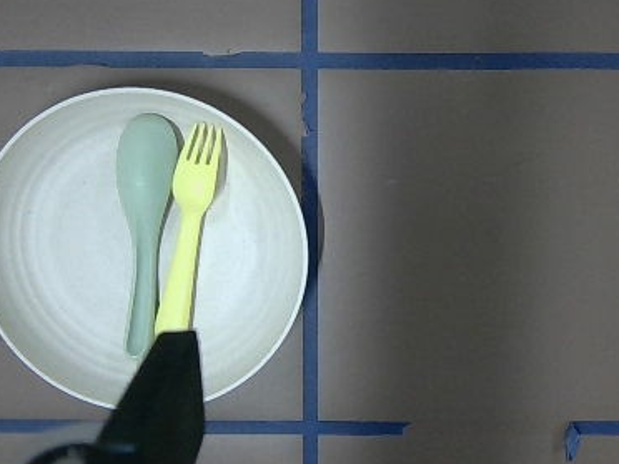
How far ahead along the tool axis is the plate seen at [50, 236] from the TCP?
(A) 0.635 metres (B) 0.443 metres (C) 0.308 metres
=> C
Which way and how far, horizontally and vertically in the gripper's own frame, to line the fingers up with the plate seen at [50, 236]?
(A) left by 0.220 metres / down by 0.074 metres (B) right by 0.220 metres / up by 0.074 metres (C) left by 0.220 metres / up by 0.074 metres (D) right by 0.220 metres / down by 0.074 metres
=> A
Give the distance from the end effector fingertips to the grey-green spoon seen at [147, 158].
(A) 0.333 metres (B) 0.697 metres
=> A
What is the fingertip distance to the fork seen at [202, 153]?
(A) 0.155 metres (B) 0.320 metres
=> B
